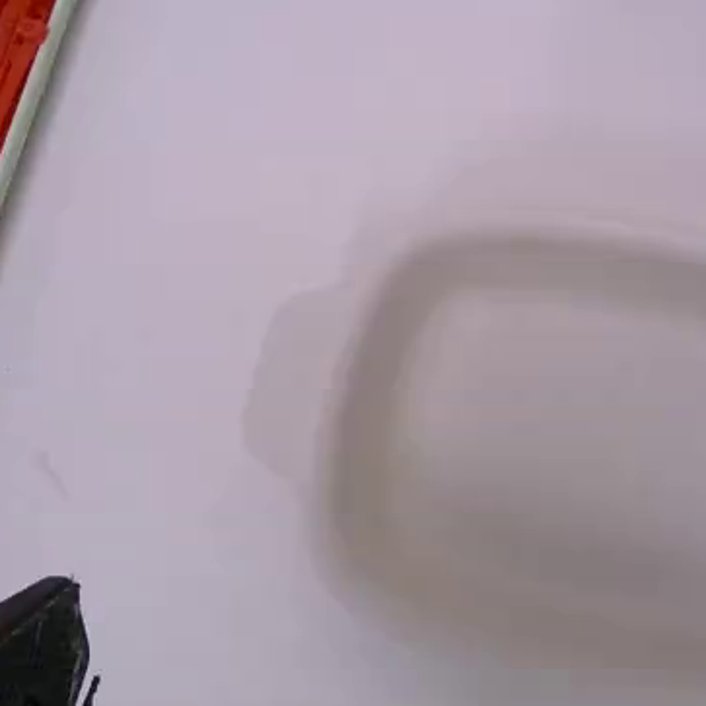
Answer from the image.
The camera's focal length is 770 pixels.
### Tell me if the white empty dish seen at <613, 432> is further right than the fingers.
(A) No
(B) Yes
B

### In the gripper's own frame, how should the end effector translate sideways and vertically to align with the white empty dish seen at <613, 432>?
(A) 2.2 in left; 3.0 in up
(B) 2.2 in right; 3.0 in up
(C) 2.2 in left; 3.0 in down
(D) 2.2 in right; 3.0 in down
D

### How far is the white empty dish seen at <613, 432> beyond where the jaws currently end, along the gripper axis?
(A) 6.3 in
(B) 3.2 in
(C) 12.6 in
A

